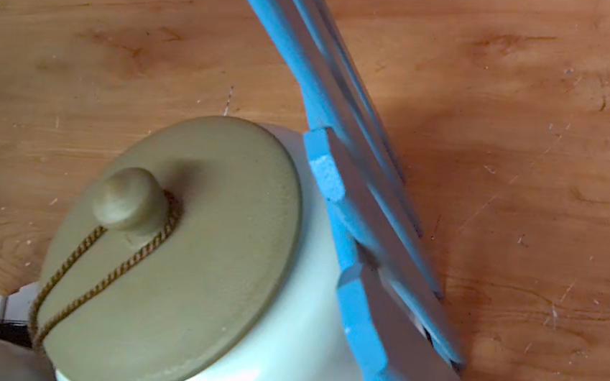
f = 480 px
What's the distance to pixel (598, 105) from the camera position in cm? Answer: Maybe 26.8 cm.
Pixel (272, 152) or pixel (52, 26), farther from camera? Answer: Pixel (52, 26) is deeper.
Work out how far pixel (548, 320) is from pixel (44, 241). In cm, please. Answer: roughly 35.6 cm
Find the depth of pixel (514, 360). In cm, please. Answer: Approximately 22.2 cm.
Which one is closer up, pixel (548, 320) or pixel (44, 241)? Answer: It looks like pixel (548, 320) is nearer.
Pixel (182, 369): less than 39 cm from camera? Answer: yes
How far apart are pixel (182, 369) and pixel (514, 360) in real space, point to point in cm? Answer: Approximately 15.3 cm.
